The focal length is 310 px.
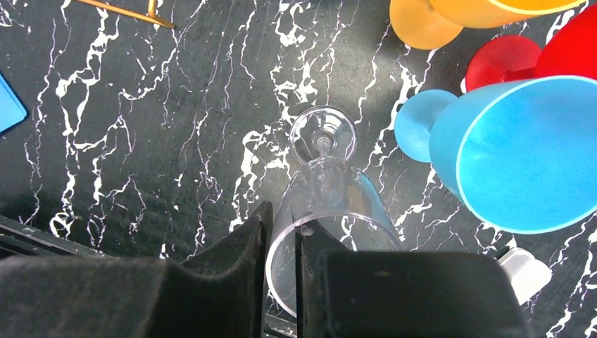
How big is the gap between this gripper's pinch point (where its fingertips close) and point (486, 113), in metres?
0.177

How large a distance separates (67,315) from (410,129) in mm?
321

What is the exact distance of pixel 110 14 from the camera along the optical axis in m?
0.309

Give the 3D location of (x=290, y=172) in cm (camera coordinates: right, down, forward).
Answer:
(-1.0, 0.0, 33.7)

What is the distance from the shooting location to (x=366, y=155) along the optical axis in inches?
12.84

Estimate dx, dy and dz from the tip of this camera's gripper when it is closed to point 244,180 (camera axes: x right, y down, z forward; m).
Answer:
(-0.053, -0.008, 0.194)

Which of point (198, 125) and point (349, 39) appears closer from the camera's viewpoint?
point (349, 39)

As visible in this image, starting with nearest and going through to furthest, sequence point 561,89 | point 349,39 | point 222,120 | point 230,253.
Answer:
1. point 230,253
2. point 561,89
3. point 349,39
4. point 222,120

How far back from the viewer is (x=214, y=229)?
0.362 metres

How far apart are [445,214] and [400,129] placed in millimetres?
110

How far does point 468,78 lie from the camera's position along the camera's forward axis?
11.74 inches

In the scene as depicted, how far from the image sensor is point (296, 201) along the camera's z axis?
0.444ft

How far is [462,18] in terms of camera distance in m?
0.177

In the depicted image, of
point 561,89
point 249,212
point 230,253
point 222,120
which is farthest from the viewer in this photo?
point 249,212

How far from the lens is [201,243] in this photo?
368mm

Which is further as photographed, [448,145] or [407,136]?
[407,136]

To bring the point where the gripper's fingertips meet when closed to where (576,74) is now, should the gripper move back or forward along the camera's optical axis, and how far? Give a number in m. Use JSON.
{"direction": "forward", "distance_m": 0.023}

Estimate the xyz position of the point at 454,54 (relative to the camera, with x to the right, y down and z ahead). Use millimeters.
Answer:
(152, -115, 296)

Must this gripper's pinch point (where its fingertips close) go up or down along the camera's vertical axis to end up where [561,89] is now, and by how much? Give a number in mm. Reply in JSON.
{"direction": "up", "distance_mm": 60}

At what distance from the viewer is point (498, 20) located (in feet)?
0.518

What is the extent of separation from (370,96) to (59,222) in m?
0.401

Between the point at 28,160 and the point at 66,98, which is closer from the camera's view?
the point at 66,98

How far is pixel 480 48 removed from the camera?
0.958ft

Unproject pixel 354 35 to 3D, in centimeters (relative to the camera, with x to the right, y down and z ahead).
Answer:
(5.4, -13.4, 29.8)

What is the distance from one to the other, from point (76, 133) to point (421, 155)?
0.384 meters

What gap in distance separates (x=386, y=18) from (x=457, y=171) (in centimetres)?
19.9

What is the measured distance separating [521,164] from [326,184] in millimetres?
158
